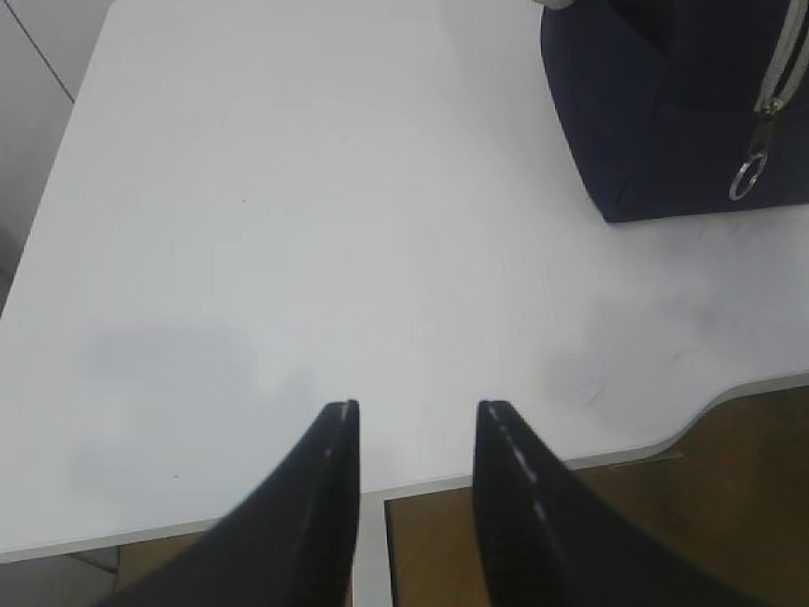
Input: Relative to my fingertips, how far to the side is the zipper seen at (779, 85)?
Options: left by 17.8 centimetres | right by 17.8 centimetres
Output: right by 17.8 centimetres
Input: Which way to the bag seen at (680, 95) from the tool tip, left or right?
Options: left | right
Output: right
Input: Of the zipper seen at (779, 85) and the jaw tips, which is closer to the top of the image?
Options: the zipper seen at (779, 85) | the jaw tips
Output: the zipper seen at (779, 85)
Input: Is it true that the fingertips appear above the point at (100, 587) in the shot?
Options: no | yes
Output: yes
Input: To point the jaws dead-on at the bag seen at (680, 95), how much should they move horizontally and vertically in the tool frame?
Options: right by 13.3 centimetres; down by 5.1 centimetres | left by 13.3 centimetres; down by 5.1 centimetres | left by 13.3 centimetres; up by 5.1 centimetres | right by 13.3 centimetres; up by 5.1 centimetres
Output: right by 13.3 centimetres; up by 5.1 centimetres
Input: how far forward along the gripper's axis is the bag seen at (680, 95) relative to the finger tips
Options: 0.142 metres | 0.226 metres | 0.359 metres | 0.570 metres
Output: 0.226 metres
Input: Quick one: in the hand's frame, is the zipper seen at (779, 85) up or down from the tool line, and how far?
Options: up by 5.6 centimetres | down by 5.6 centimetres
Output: up by 5.6 centimetres
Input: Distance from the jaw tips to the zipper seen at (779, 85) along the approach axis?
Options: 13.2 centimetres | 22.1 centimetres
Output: 22.1 centimetres
